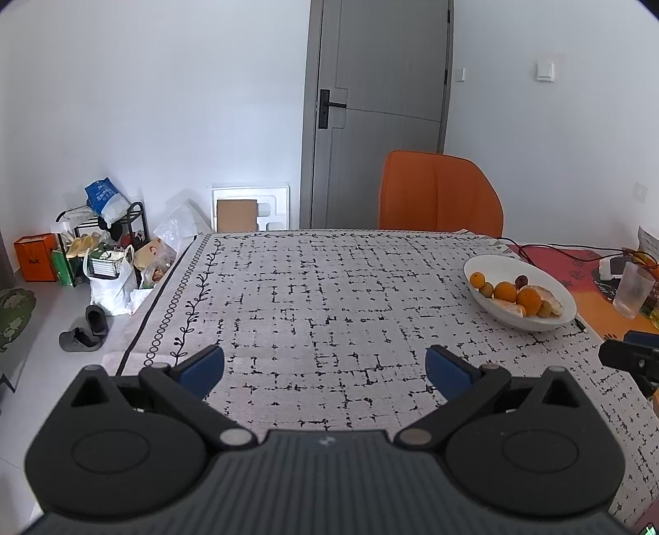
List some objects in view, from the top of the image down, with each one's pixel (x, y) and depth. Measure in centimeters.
1. gray door: [382, 66], 148.3 cm
2. orange chair: [419, 191], 89.6 cm
3. blue plastic bag: [104, 198], 144.2 cm
4. black metal rack: [136, 210], 163.0 cm
5. white plastic bag: [185, 222], 156.7 cm
6. white oval bowl: [496, 268], 48.9 cm
7. orange fruit: [477, 280], 42.2 cm
8. orange fruit: [506, 291], 40.3 cm
9. white plastic bag: [113, 296], 141.0 cm
10. white plastic bag: [138, 296], 135.0 cm
11. orange fruit: [529, 298], 38.7 cm
12. bread piece: [518, 310], 35.6 cm
13. dark gray shoe: [95, 317], 136.6 cm
14. dark gray shoe: [77, 339], 115.9 cm

